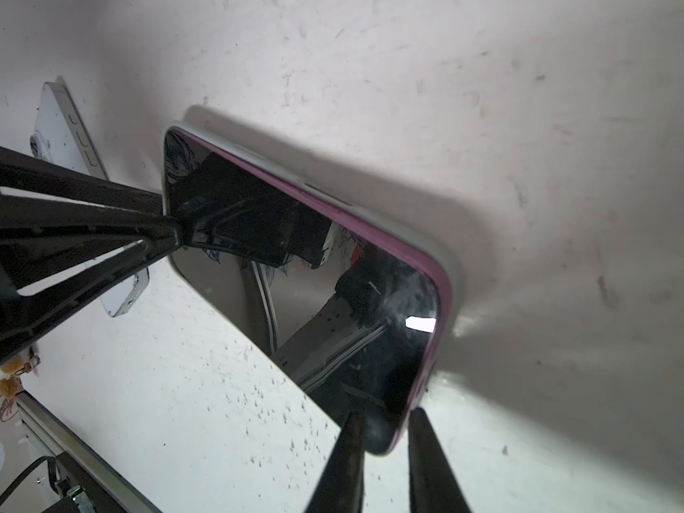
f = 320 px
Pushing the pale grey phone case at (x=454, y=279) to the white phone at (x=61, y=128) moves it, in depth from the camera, farther
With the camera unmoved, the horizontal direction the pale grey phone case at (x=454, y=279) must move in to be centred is left.
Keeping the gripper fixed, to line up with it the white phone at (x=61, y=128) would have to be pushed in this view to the right.
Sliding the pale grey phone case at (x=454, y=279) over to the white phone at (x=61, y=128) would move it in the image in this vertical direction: up.
